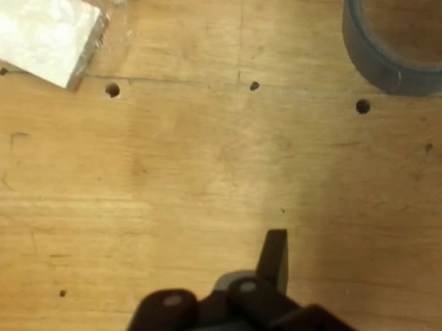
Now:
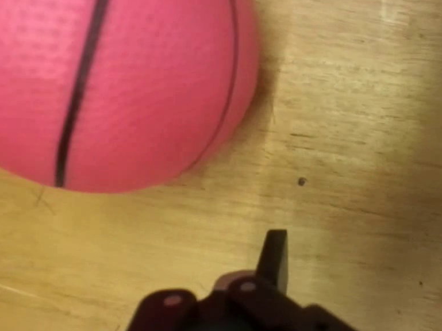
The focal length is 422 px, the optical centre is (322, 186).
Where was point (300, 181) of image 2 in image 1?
[62, 294]
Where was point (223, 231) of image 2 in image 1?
out of view
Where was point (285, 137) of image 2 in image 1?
[46, 259]
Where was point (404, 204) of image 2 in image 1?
hidden
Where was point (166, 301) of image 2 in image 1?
on the gripper
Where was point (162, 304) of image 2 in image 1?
on the gripper
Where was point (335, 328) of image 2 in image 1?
on the gripper
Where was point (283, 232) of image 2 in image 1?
on the gripper
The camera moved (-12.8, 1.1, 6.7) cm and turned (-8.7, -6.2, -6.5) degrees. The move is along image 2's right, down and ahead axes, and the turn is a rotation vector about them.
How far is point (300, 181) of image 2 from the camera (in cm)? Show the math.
In image 1: (62, 294)
Lens distortion: small
Corrected for the turn = (62, 294) rotated by (8.7, 6.2, 6.5) degrees = (120, 199)
Parallax in x = 120 − 300 = -180 px
Pixels from centre = 120 − 322 = -202 px
Depth = (focal length × move right − pixels from centre × move ahead) ÷ parallax = (422 × (-12.8) − (-202) × 6.7) ÷ (-180) = (-5401.6 − (-1353.4)) ÷ (-180) = -4048.2 ÷ (-180) = 22.5 cm
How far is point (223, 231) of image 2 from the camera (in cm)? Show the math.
In image 1: out of view, so can't triangulate
Depth by eye ≈ 23.3 cm
